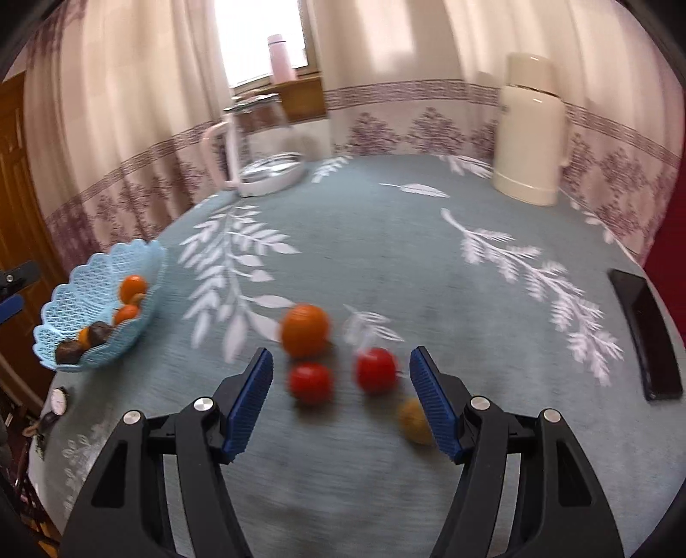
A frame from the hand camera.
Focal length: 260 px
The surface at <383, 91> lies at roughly 48.7 cm from the camera.
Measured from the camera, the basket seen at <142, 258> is 28.2 cm away.
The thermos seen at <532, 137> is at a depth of 26.4 cm.
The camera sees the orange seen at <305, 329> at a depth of 17.1 cm.
